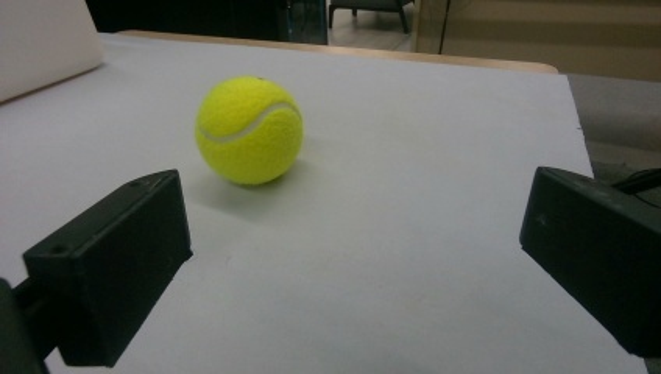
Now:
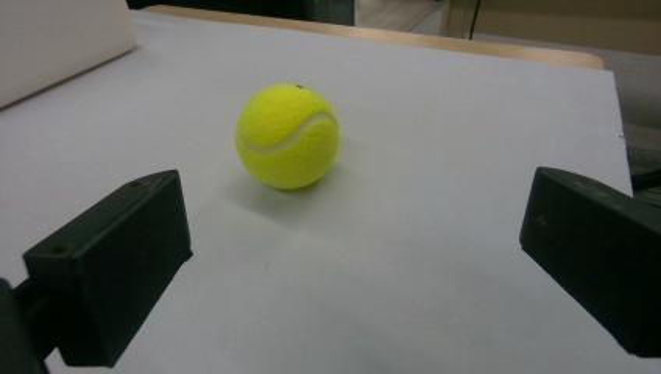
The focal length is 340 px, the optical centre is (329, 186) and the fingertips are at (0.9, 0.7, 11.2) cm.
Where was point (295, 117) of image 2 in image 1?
[255, 105]
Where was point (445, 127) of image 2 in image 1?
[413, 125]
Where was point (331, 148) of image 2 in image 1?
[294, 139]
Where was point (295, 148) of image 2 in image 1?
[255, 136]
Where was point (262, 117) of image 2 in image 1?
[220, 106]
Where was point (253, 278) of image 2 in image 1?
[212, 272]
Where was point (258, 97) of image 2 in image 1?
[217, 88]
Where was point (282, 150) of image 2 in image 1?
[242, 138]
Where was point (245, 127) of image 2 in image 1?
[204, 117]
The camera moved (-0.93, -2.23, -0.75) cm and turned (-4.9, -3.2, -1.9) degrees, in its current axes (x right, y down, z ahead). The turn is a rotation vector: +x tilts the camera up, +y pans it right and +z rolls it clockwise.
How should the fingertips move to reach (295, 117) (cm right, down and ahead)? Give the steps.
Match in image 1: (255, 105)
Lens distortion: small
Without the rotation = (255, 105) rotated by (4.9, 3.2, 1.9) degrees = (276, 72)
Disparity in y = 72 − 117 = -45 px
Pixels from centre = 72 − 186 = -114 px
Depth = (focal length × move down − pixels from centre × move ahead) / disparity = (340 × (-2.23) − (-114) × (-0.75)) / (-45) = (-758.2 − 85.5) / (-45) = -843.7 / (-45) = 18.7 cm
Right of the camera = (x − centre x) × depth / focal length = (295 − 329) × 18.7 / 340 = -1.9 cm
Down from the camera = (y − centre y) × depth / focal length = (117 − 186) × 18.7 / 340 = -3.8 cm
Offset = (right, down, depth) − fingertips = (-1.9, -3.8, 18.7) − (0.9, 0.7, 11.2) = (-2.8, -4.5, 7.5) cm
Is that point where the fingertips would close? no
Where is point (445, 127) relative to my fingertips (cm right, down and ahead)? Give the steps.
Match in image 1: (413, 125)
Lens distortion: small
Without the rotation = (413, 125) rotated by (4.9, 3.2, 1.9) degrees = (438, 96)
Disparity in y = 96 − 127 = -31 px
Pixels from centre = 96 − 186 = -90 px
Depth = (focal length × move down − pixels from centre × move ahead) / disparity = (340 × (-2.23) − (-90) × (-0.75)) / (-31) = (-758.2 − 67.5) / (-31) = -825.7 / (-31) = 26.6 cm
Right of the camera = (x − centre x) × depth / focal length = (445 − 329) × 26.6 / 340 = 9.1 cm
Down from the camera = (y − centre y) × depth / focal length = (127 − 186) × 26.6 / 340 = -4.6 cm
Offset = (right, down, depth) − fingertips = (9.1, -4.6, 26.6) − (0.9, 0.7, 11.2) = (8.2, -5.3, 15.4) cm
Is that point where the fingertips would close? no
